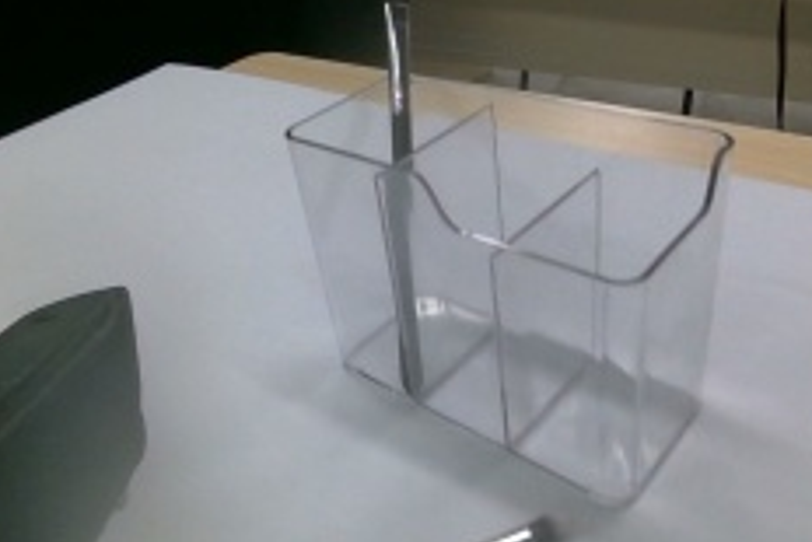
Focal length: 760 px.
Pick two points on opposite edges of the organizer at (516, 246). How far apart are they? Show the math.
Actual size ≈ 10.5 cm
Edge pixels: (467, 424), (519, 117)
Size in pixels = √((519 - 467)² + (424 - 117)²) = 311 px
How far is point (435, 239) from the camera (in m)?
0.222
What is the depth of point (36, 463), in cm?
6.1
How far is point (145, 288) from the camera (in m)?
0.369
